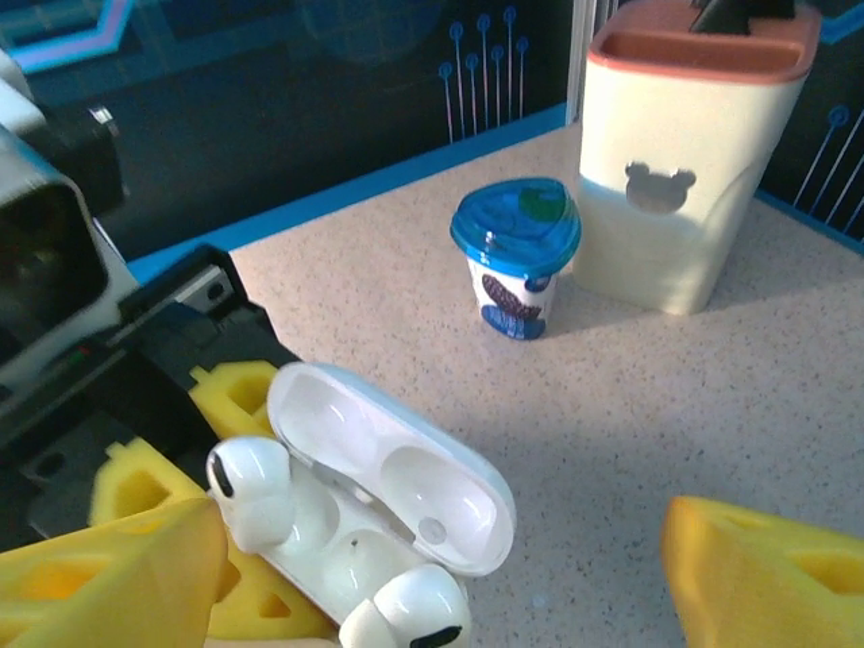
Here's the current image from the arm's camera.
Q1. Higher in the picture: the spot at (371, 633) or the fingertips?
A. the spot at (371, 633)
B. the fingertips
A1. B.

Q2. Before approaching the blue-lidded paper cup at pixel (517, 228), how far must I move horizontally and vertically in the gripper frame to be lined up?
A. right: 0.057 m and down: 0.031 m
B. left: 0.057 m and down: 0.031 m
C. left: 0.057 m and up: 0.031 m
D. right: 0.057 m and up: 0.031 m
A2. A.

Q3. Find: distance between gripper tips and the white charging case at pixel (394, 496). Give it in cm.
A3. 1.5 cm.

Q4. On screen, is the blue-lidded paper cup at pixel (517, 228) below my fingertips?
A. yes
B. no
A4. B.

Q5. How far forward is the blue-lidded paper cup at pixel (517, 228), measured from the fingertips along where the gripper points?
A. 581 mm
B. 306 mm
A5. B.

